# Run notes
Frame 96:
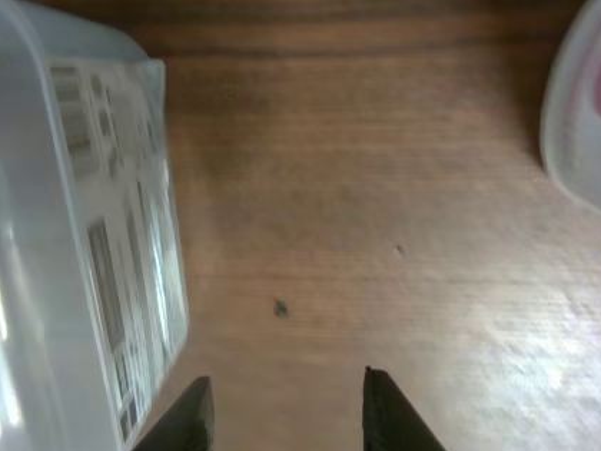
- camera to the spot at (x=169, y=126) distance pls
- Approximately 15.0 centimetres.
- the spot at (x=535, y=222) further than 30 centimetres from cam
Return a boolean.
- False
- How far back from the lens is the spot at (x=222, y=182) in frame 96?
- Approximately 15.5 centimetres.
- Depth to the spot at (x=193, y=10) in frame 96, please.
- Approximately 13.9 centimetres.
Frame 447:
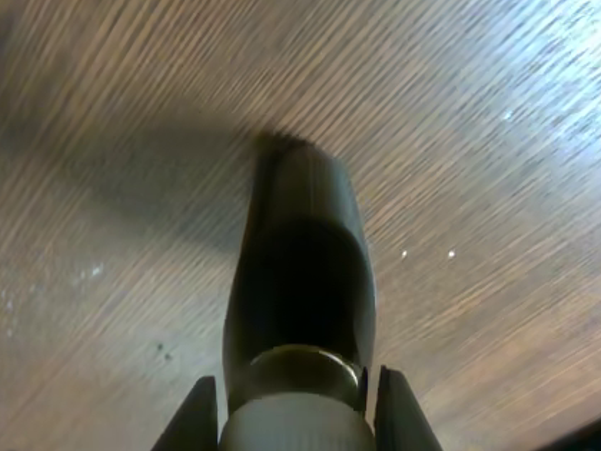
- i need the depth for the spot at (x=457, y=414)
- Approximately 24.0 centimetres.
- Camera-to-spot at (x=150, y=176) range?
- Approximately 15.3 centimetres.
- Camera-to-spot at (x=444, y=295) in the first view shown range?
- Approximately 16.0 centimetres.
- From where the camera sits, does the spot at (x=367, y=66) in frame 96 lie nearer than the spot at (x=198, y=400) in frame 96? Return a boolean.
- False
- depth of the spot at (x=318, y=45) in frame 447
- Approximately 13.4 centimetres.
